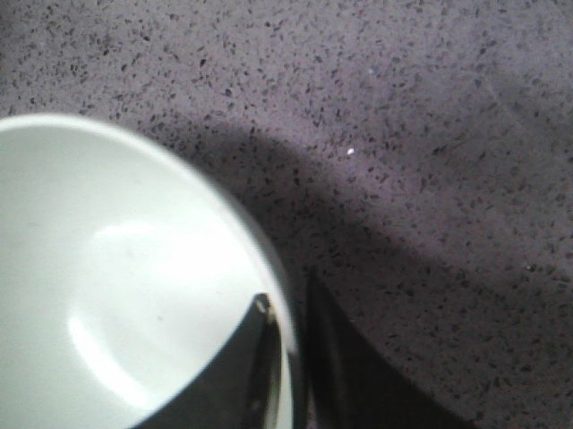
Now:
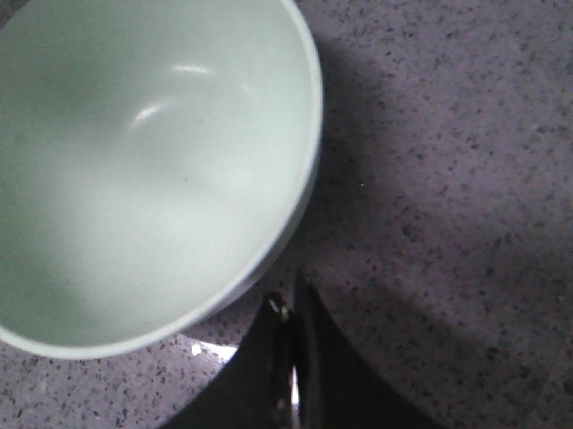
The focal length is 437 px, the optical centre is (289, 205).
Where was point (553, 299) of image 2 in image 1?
out of view
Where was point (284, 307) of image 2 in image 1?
on the gripper
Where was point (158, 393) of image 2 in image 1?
out of view
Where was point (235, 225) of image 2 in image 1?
hidden
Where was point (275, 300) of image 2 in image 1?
on the gripper
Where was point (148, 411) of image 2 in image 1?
out of view
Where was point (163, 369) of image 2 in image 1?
out of view
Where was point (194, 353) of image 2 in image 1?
out of view
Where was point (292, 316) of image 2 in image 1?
on the gripper
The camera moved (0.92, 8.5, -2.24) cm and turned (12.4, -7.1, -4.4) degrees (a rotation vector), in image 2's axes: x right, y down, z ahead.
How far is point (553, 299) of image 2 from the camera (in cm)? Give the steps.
Match in image 1: out of view, so can't triangulate
Estimated depth ≈ 13.1 cm
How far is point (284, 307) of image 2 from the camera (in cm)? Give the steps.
Match in image 1: it moves with the camera, so can't triangulate
Estimated depth ≈ 10.3 cm
